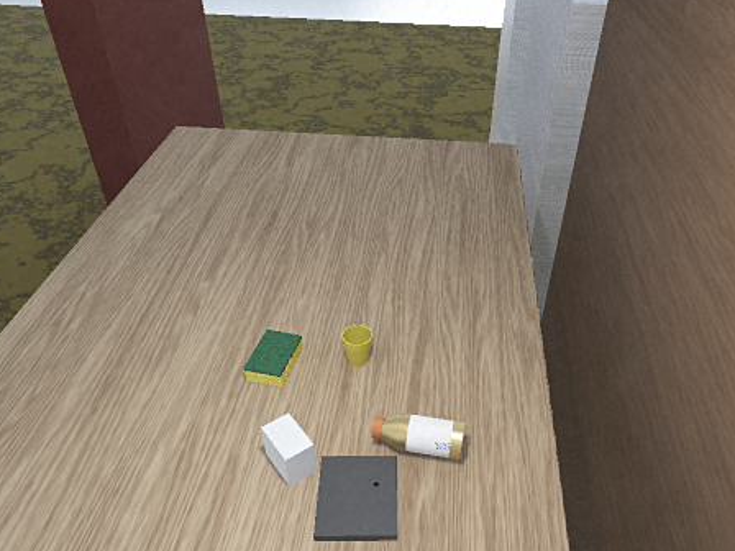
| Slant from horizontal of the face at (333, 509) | 0 degrees |
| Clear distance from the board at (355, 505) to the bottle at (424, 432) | 1 cm |
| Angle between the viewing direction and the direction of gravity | 54 degrees |
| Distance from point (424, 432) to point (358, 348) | 18 cm |
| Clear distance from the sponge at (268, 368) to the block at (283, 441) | 10 cm |
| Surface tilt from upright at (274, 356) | 90 degrees |
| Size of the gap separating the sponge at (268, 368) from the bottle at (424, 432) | 16 cm |
